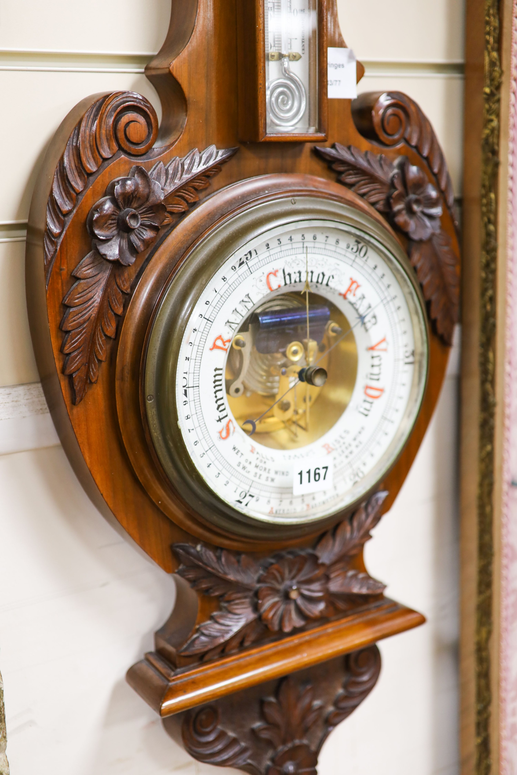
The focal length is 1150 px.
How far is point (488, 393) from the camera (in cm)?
85.1
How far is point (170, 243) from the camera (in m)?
0.682
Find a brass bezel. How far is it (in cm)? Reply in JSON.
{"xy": [177, 324], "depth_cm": 67.1}
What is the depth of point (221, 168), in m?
0.700
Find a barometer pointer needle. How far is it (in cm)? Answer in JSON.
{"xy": [308, 354], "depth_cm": 74.2}
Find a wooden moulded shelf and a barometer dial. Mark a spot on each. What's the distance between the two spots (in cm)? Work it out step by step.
Wooden moulded shelf: pixel (264, 659), depth ≈ 75.0 cm
Barometer dial: pixel (290, 369), depth ≈ 73.6 cm
Difference across the image ≈ 19.0 cm
Depth difference = 75.0 - 73.6 = 1.4 cm
Total distance = sqrt(difference across the image^2 + depth difference^2) = sqrt(19.0^2 + 1.4^2) = 19.1 cm
